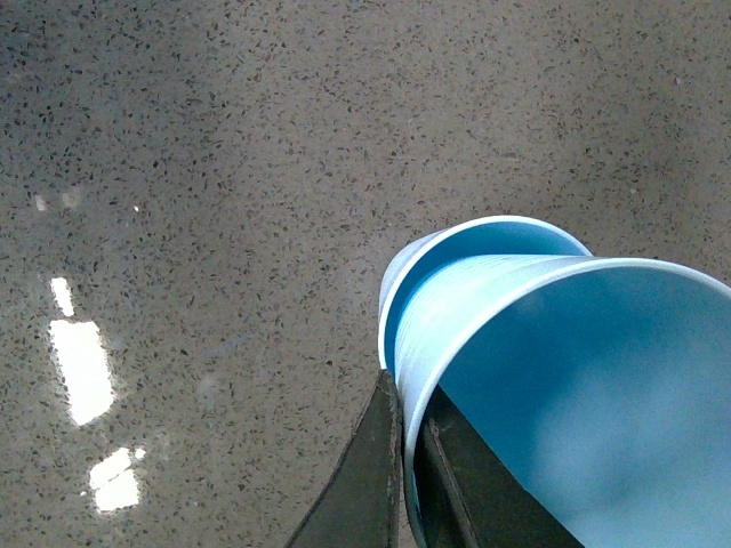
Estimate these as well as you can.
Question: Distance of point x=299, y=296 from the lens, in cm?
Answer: Approximately 21.6 cm

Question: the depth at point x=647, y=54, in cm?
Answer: Approximately 23.2 cm

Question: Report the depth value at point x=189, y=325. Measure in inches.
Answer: Approximately 8.3 in

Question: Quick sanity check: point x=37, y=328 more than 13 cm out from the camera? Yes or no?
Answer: Yes

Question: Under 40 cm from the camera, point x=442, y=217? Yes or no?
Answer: Yes

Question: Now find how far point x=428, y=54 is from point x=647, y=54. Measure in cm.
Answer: Approximately 11.7 cm

